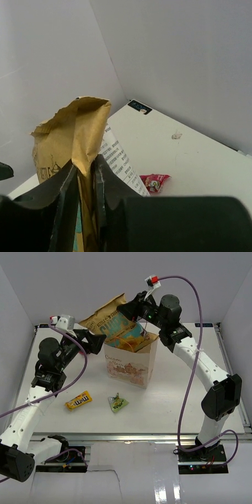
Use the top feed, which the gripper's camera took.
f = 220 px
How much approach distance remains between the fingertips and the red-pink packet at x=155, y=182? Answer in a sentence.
The fingertips would come level with the red-pink packet at x=155, y=182 after a forward move of 169 millimetres.

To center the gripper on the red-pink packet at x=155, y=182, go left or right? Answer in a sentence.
From the hand's current position, the red-pink packet at x=155, y=182 is to the right.

